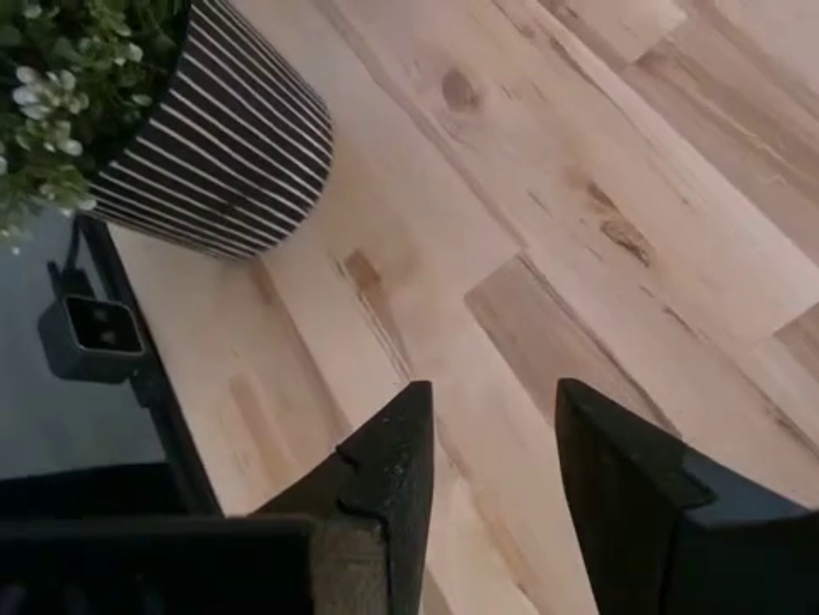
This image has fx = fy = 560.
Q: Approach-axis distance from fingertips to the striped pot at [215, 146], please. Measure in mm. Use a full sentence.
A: Projected onto the approach axis, the distance from the fingertips to the striped pot at [215, 146] comes to 173 millimetres.
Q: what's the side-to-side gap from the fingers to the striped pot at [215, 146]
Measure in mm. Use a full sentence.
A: Laterally, the striped pot at [215, 146] lies away from the gripper tips by 119 millimetres to the left.
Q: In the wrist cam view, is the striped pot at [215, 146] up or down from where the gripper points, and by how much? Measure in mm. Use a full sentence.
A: Seen from the wrist camera, the striped pot at [215, 146] sits off the gripper axis vertically, at 37 millimetres up.
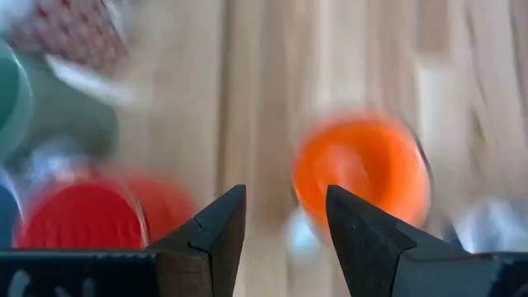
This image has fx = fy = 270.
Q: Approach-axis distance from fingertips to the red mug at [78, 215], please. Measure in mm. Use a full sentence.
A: Projected onto the approach axis, the distance from the fingertips to the red mug at [78, 215] comes to 49 millimetres.
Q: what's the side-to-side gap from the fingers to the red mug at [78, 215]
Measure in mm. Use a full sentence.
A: Laterally, the red mug at [78, 215] lies away from the gripper tips by 131 millimetres to the left.
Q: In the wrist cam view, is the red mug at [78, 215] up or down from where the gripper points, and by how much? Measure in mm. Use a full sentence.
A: Seen from the wrist camera, the red mug at [78, 215] sits off the gripper axis vertically, at 42 millimetres down.
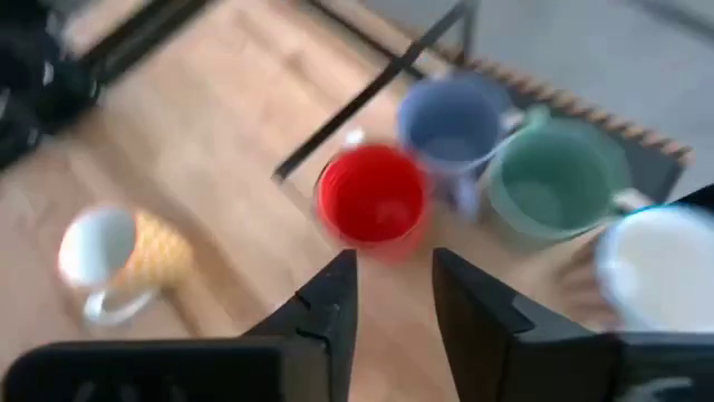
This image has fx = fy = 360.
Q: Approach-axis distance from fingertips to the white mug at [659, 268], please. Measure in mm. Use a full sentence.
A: Projected onto the approach axis, the distance from the fingertips to the white mug at [659, 268] comes to 101 millimetres.
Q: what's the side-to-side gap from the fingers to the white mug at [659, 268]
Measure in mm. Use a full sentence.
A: Laterally, the white mug at [659, 268] lies away from the gripper tips by 175 millimetres to the right.
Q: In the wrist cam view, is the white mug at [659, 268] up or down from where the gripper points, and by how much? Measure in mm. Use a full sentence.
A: Seen from the wrist camera, the white mug at [659, 268] sits off the gripper axis vertically, at 62 millimetres down.
